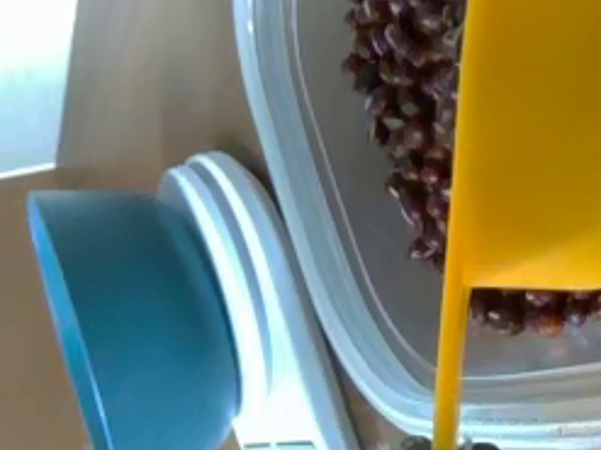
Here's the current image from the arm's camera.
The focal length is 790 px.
What is the distance between the camera and the spot at pixel [551, 13]?
9.1 centimeters
Please report the distance between the lens and the spot at pixel [570, 293].
14.9 centimeters
Which one is less deep in the scene, the spot at pixel [193, 132] or the spot at pixel [480, 110]?
the spot at pixel [480, 110]
Please estimate how far the spot at pixel [570, 293] lies from the spot at pixel [310, 370].
24.1 centimeters
